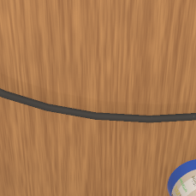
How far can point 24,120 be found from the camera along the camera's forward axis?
357 millimetres

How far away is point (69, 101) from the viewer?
355 millimetres

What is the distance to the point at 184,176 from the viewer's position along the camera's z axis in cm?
38.6

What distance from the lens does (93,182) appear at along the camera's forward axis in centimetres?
39.7
